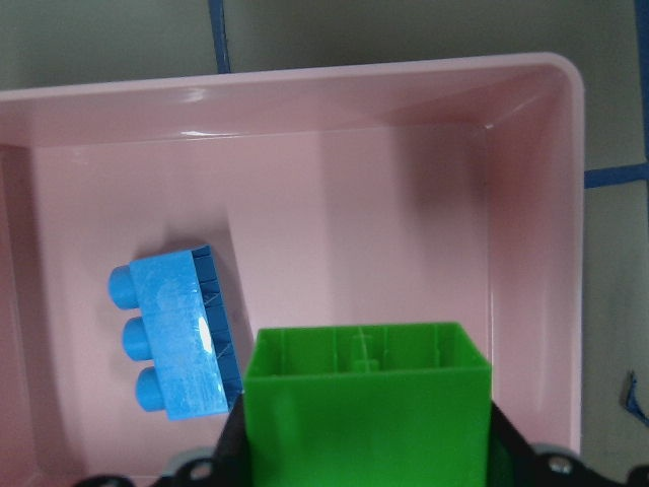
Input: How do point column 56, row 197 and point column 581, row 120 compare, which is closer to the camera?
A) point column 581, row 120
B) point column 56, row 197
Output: A
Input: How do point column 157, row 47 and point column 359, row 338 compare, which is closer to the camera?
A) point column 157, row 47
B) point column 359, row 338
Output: B
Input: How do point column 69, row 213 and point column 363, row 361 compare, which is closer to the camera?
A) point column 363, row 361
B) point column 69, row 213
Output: A
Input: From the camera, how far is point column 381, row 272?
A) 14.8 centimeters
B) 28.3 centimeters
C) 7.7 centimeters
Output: B
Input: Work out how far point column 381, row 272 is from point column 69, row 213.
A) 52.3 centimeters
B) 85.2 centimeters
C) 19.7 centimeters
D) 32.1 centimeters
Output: C
